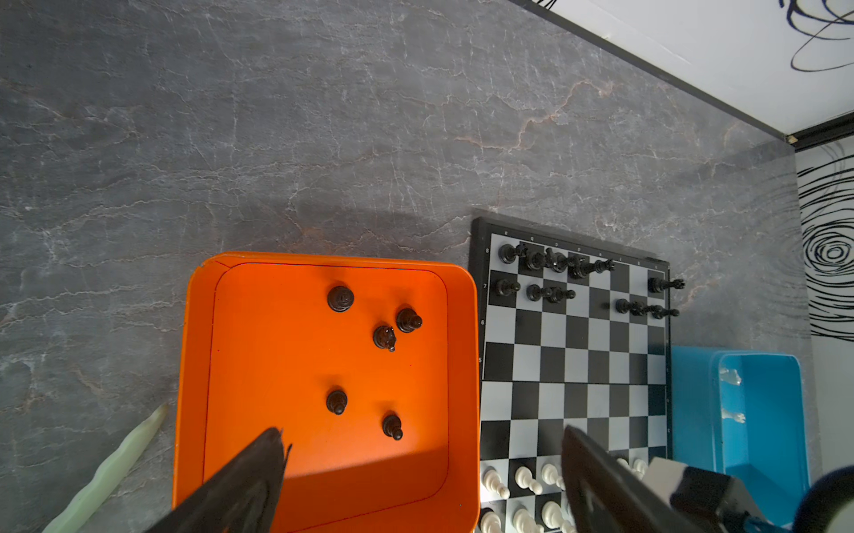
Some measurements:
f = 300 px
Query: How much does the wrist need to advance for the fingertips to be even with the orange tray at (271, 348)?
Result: About 116 mm.
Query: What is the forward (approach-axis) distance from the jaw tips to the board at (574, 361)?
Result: About 174 mm, forward only.
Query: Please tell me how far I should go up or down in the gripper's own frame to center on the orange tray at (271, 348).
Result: Shift 61 mm down.
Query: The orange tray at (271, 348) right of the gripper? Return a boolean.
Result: False
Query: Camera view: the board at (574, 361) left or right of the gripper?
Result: Pretty sure it's right.
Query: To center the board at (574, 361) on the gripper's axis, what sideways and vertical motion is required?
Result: Move 157 mm right and 129 mm down.
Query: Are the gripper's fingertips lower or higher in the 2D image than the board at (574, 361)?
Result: The gripper's fingertips are lower in the 2D image.
